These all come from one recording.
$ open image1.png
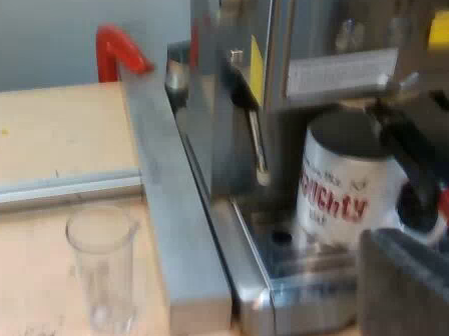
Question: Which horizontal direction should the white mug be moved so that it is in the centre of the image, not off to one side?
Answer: Left.

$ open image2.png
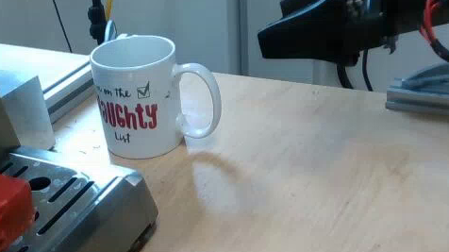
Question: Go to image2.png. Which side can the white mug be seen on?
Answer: Left.

